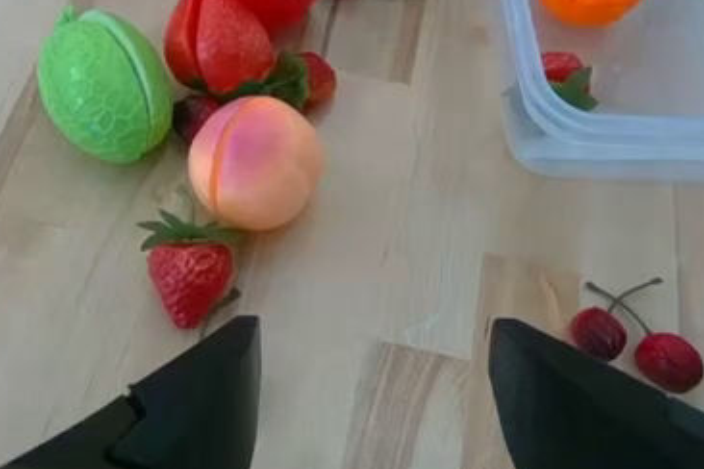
> If the image centre were the origin and the x-axis pointed right, would the strawberry @ 189,250's x value be negative or positive?
negative
> Would you need to add to the strawberry @ 189,250's x-coordinate to reach the centre's x?
yes
> If this photo were rotated a quarter turn clockwise, which part would the green fruit @ 104,83 end up in, top or bottom?
top
